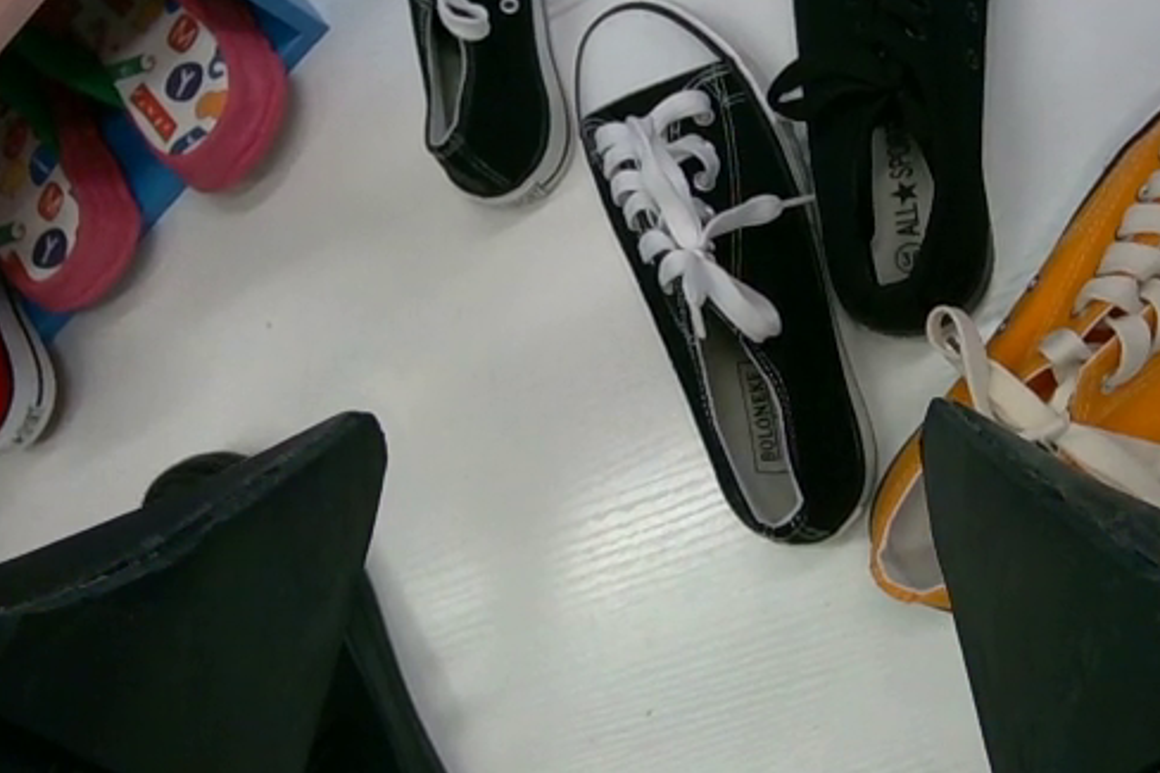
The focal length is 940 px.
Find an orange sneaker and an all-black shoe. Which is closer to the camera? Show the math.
Orange sneaker: pixel (1154, 303), depth ≈ 30.2 cm
All-black shoe: pixel (892, 41), depth ≈ 33.4 cm
Depths: 30.2 < 33.4
Answer: orange sneaker
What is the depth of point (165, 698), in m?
0.087
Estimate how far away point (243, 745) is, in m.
0.102
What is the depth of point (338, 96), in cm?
52.5
